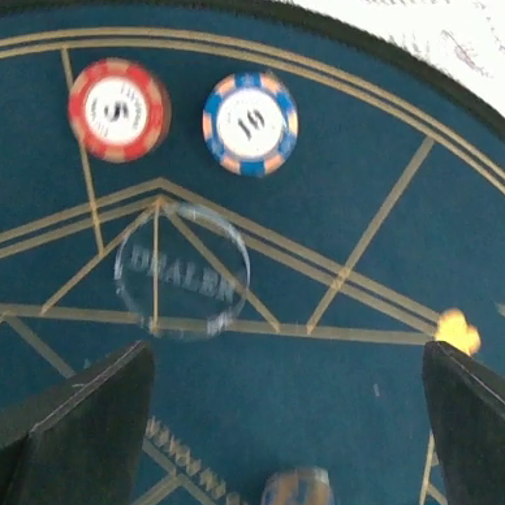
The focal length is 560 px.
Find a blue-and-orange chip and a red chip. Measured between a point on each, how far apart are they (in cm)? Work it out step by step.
Blue-and-orange chip: pixel (250, 122), depth ≈ 23.5 cm
Red chip: pixel (119, 109), depth ≈ 23.4 cm
Offset in the image plane ≈ 5.5 cm
Depth offset = 23.5 − 23.4 = 0.1 cm
Distance = √(offset in the image plane² + depth offset²) = √(5.5² + 0.1²) = 5.5 cm
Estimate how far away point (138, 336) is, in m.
0.281
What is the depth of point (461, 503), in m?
0.117
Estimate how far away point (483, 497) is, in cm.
10.3
